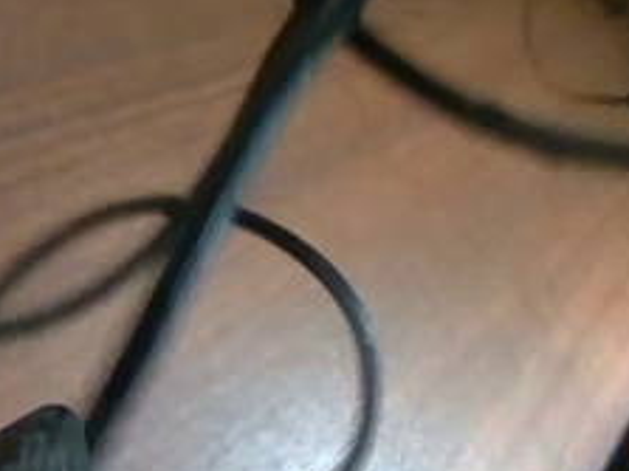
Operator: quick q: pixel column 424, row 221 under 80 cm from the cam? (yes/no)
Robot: yes
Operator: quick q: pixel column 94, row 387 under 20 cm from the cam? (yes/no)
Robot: no
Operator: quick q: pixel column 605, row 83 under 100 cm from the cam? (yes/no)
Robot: yes
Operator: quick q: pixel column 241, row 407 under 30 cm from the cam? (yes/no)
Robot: no
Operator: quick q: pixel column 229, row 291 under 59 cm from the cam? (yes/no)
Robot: yes
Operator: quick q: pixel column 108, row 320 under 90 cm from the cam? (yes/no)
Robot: yes
